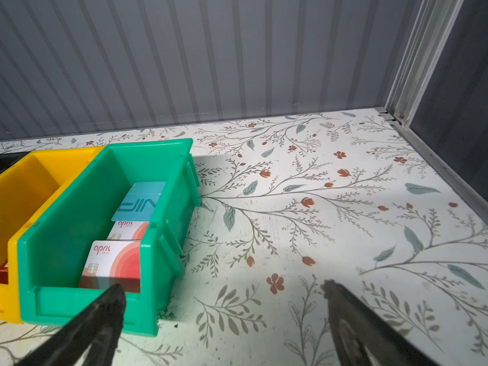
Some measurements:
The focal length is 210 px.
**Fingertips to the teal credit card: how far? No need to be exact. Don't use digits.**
eight inches

